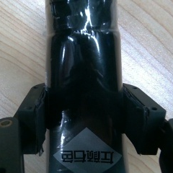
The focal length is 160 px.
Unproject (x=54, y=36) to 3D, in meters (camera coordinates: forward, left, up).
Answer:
(0.077, 0.016, 0.025)

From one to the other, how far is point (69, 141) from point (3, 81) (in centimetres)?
6.4

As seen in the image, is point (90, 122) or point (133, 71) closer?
point (90, 122)

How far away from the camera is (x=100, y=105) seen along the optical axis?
0.256 ft

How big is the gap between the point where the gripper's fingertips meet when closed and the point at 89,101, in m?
0.036

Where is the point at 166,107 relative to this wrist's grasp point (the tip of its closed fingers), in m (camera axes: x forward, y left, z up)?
(0.003, -0.059, -0.009)

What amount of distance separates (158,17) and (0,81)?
4.59 inches

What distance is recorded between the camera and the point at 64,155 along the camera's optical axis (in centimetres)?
7.7

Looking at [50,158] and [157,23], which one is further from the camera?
[157,23]

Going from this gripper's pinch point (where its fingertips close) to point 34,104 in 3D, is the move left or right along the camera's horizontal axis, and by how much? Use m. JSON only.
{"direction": "left", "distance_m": 0.021}

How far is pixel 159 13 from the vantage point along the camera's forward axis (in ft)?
0.365

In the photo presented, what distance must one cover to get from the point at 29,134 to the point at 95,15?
64 mm

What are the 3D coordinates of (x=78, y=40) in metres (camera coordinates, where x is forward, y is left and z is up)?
(0.075, 0.004, 0.022)

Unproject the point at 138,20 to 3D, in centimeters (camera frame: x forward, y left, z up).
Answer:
(11.0, -3.5, 4.5)

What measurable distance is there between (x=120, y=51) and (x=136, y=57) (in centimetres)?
3.3

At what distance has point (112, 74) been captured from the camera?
0.080m

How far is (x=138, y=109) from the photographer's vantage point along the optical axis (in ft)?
0.249

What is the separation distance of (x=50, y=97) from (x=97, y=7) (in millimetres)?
50

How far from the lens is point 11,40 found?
103mm

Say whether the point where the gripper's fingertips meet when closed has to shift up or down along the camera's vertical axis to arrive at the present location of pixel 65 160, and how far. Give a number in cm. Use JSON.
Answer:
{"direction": "down", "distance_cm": 3.0}

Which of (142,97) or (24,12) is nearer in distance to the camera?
(142,97)

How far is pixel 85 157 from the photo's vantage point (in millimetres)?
78

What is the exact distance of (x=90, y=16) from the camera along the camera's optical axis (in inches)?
2.94

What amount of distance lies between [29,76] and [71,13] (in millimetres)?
53

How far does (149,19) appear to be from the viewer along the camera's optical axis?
0.364ft
